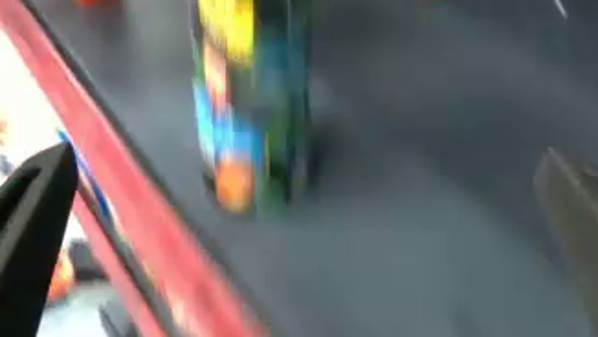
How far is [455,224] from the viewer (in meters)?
0.36

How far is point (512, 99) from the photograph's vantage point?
44.3 cm

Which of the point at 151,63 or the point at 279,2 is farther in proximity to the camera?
the point at 151,63

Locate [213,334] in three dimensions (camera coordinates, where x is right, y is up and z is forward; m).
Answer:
(-0.048, -0.094, 0.336)

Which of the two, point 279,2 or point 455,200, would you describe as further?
point 455,200

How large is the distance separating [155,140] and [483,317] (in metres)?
0.23

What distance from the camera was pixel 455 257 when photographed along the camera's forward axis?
34.7cm

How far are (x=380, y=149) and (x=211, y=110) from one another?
14.2 cm

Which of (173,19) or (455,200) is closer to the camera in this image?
(455,200)

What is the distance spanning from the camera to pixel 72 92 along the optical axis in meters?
0.44

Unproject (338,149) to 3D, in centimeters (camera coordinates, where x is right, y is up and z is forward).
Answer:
(2.6, 1.2, 40.7)

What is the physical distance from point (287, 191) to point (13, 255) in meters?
0.26

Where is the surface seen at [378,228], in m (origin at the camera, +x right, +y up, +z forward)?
(0.047, -0.036, 0.361)

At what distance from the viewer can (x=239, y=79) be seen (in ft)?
0.94

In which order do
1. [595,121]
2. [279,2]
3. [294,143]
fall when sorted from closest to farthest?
[279,2] < [294,143] < [595,121]

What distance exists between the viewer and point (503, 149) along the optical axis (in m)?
0.41

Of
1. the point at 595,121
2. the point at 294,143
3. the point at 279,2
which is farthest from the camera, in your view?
the point at 595,121

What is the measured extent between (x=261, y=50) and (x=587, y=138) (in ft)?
0.85

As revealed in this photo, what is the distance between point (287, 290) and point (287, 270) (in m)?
0.01

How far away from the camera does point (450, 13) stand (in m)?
0.51

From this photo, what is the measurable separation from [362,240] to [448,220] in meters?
0.06

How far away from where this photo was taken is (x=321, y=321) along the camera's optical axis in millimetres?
317

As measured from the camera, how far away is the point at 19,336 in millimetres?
91
